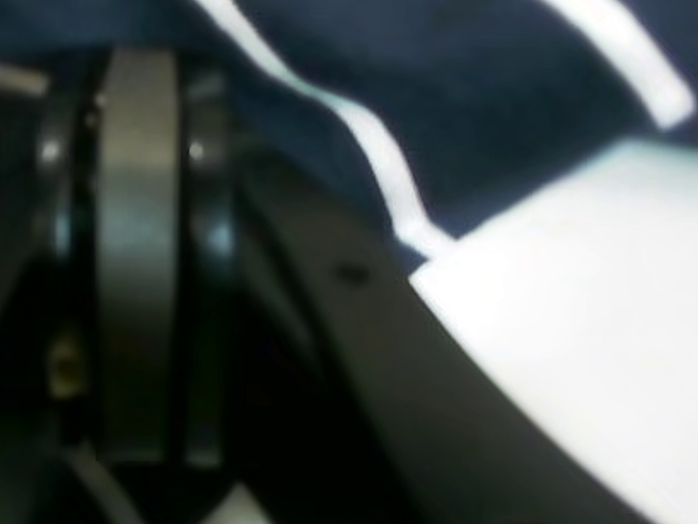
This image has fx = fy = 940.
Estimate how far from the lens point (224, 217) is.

Depth: 9.1 centimeters.

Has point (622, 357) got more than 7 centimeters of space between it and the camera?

yes

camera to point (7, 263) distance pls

About 7.9 centimeters.

